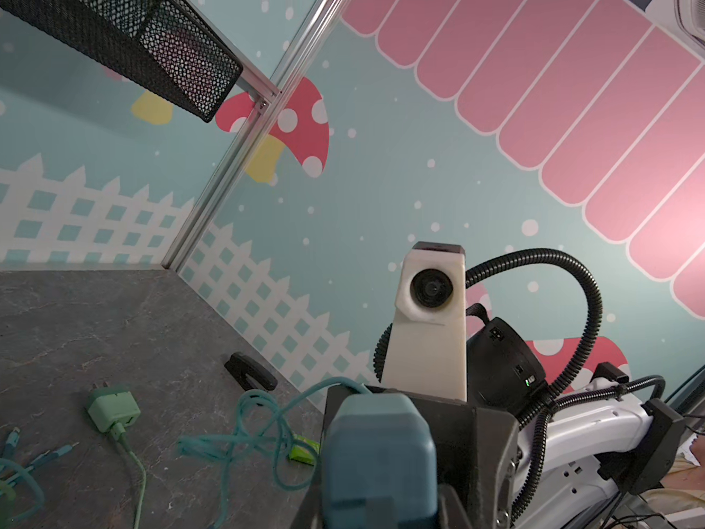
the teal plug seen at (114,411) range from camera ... 42.1 cm.
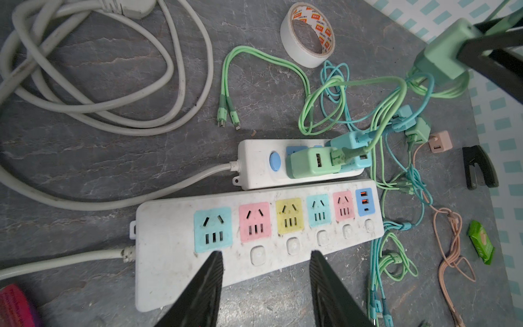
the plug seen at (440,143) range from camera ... 39.3 cm.
